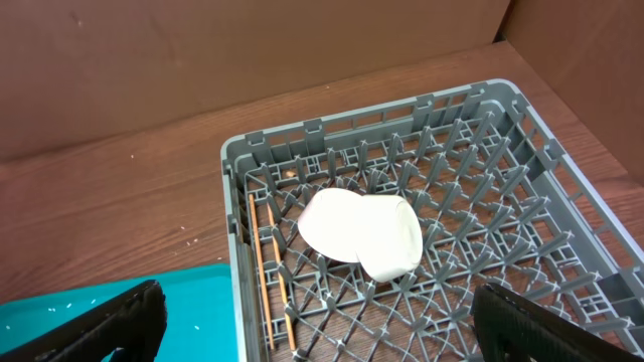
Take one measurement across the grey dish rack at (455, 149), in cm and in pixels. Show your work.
True size ~ 49.4 cm
Edge pixels: (227, 226), (614, 216)
Apparent size = sqrt((614 - 227)**2 + (226 - 216)**2) = 387 px
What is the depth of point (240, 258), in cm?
43.3
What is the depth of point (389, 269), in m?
0.394
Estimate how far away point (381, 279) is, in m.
0.402
